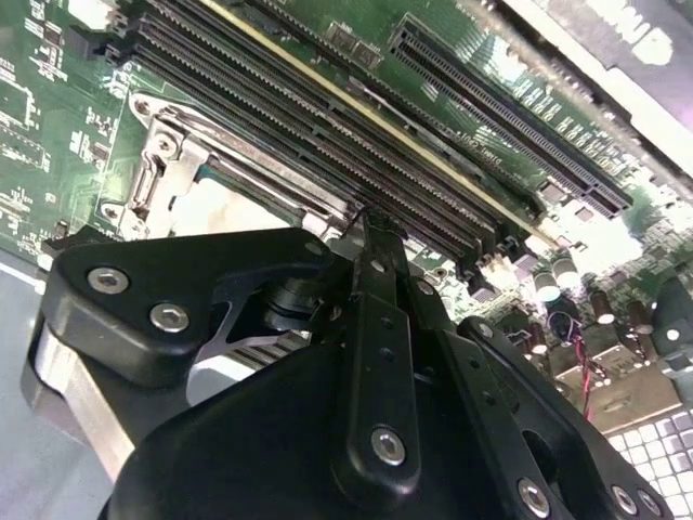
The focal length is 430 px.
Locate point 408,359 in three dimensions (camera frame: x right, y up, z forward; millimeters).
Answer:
(12, -20, 83)

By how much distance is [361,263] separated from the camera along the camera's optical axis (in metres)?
0.12

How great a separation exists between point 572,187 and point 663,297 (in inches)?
2.81

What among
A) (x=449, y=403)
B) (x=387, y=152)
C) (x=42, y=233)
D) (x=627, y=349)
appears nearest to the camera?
(x=449, y=403)

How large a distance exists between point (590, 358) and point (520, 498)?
0.437 feet

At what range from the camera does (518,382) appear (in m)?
0.10

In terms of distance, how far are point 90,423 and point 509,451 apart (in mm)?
69

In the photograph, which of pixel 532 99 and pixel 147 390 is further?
pixel 532 99

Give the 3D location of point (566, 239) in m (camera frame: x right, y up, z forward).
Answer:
(0.081, 0.007, 0.155)

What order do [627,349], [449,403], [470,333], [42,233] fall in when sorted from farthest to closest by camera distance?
1. [42,233]
2. [627,349]
3. [470,333]
4. [449,403]

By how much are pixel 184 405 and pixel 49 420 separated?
3.1 cm

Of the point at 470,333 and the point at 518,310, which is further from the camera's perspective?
the point at 518,310

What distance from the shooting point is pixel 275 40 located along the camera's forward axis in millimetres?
124

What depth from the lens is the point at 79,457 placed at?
17.8 centimetres

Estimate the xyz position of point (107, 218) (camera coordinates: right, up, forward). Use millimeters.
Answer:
(-102, 17, 183)

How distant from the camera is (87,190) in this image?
0.17m

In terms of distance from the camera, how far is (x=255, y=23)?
0.399 ft

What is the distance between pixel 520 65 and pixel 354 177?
0.198 feet

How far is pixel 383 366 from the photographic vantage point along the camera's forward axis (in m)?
0.08

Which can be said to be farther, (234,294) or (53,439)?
(53,439)

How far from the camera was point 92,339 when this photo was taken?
6.7 centimetres

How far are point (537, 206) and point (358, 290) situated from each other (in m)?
0.07

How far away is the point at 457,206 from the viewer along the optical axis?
149 millimetres
